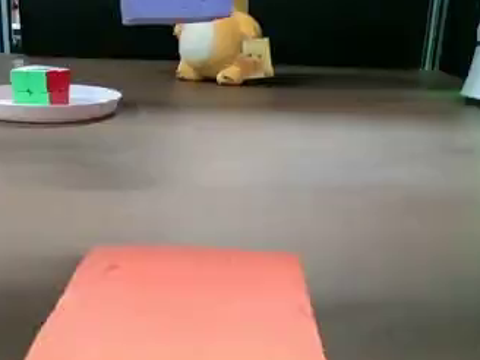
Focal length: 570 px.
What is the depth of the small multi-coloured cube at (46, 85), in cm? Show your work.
Physical size ≈ 6.6 cm
Edges: (12, 85), (69, 85)
Apparent size = 69 − 12 = 57 px
Depth = focal length × physical size / apparent size = 570 × 6.6 / 57 = 66.0 cm
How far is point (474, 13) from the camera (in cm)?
139.5
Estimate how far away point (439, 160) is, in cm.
55.0
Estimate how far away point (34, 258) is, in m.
0.30
